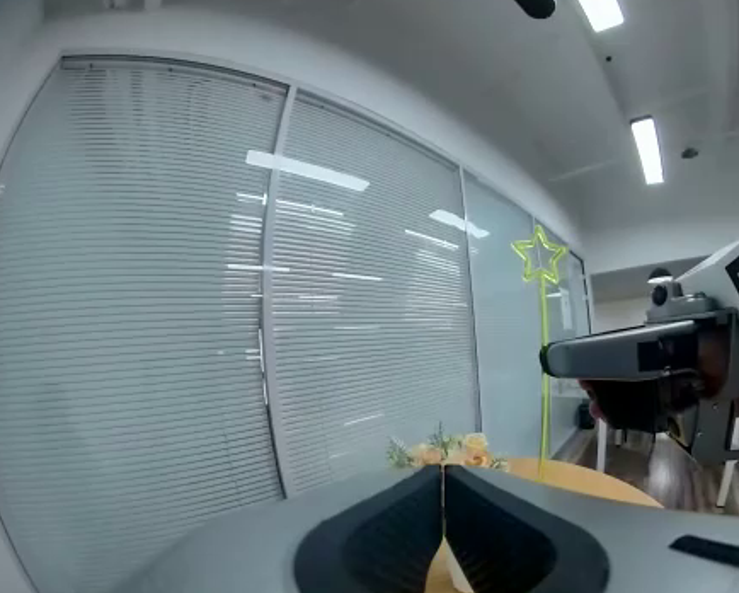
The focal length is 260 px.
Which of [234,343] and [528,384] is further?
[528,384]

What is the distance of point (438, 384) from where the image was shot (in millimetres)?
1174

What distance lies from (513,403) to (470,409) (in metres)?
0.475

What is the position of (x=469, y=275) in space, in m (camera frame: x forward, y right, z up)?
(1.433, 0.573, 0.138)

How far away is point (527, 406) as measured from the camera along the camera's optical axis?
1.537 metres

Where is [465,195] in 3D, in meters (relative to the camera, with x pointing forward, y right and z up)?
(1.552, 0.585, 0.672)

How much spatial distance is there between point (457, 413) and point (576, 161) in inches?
133.10

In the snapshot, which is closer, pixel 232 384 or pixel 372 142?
pixel 232 384

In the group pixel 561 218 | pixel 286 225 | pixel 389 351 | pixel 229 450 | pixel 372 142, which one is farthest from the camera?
pixel 561 218

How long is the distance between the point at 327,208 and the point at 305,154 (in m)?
0.257

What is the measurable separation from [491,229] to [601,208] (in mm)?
2910

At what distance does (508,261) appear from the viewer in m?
1.699

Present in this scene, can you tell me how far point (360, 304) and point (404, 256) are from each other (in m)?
0.336

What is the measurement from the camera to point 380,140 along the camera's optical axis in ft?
4.199

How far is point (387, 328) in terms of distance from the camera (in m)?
1.096

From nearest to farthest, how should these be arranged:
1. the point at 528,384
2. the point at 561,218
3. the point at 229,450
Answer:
the point at 229,450
the point at 528,384
the point at 561,218

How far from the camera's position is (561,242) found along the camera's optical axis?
2.406 metres

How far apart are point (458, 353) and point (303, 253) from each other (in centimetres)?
89.6

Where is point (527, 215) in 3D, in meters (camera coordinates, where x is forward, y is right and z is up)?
(2.024, 1.369, 0.791)

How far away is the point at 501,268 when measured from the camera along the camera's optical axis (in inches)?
64.22

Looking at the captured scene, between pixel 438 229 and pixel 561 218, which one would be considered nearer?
pixel 438 229

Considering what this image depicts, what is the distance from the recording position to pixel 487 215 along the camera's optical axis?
166.5 cm

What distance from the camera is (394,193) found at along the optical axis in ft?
4.126
